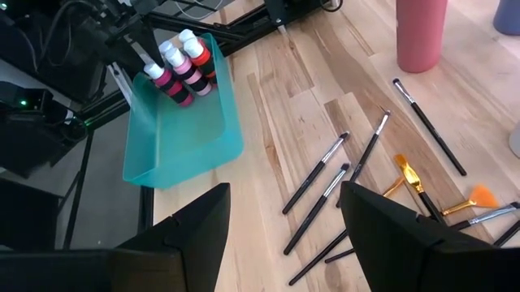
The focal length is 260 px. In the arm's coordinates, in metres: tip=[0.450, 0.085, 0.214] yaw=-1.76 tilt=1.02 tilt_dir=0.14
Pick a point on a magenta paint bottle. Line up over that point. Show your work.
Magenta paint bottle: pixel (165, 81)
Going straight down, the gripper lands at: (372, 267)
Error right in the image ≈ -0.273 m
Error up in the image ≈ 0.307 m
Image right, in the arm's axes = (cos(yaw), sin(yaw)) = (cos(-1.76), sin(-1.76)) = (-0.188, -0.982)
Image up, in the arm's axes = (-sin(yaw), cos(yaw)) = (0.982, -0.188)
Move = error right * image right + error up * image up = -0.273 * (-0.188, -0.982) + 0.307 * (0.982, -0.188) = (0.353, 0.210) m
New position = tip + move = (0.450, 0.085) + (0.353, 0.210) = (0.803, 0.295) m
Length of the move = sqrt(0.353^2 + 0.210^2) = 0.411 m
Lined up before the move (within 0.02 m)? 0.411 >= 0.02, so no
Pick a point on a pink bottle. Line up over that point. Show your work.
Pink bottle: pixel (421, 13)
Going straight down, the gripper lands at: (372, 267)
Error right in the image ≈ 0.112 m
Error up in the image ≈ 0.226 m
Image right, in the arm's axes = (cos(yaw), sin(yaw)) = (cos(-1.76), sin(-1.76)) = (-0.188, -0.982)
Image up, in the arm's axes = (-sin(yaw), cos(yaw)) = (0.982, -0.188)
Move = error right * image right + error up * image up = 0.112 * (-0.188, -0.982) + 0.226 * (0.982, -0.188) = (0.201, -0.152) m
New position = tip + move = (0.450, 0.085) + (0.201, -0.152) = (0.651, -0.067) m
Length of the move = sqrt(0.201^2 + (-0.152)^2) = 0.252 m
Lined up before the move (within 0.02 m)? 0.252 >= 0.02, so no
